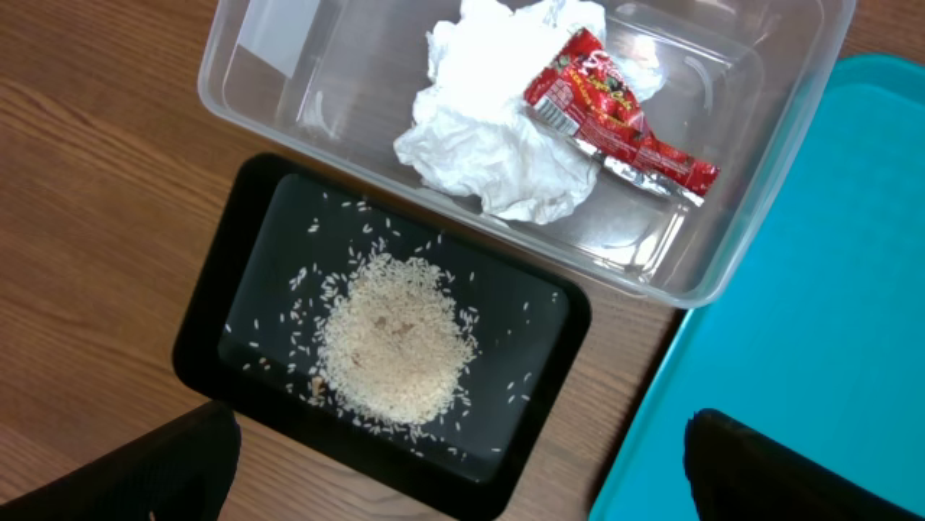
For a straight-on approach to the red wrapper, shift the end effector 7.7 centimeters to the right and 3.4 centimeters up.
The forward offset of the red wrapper from the gripper's fingertips along the gripper's axis is 25.9 centimeters.
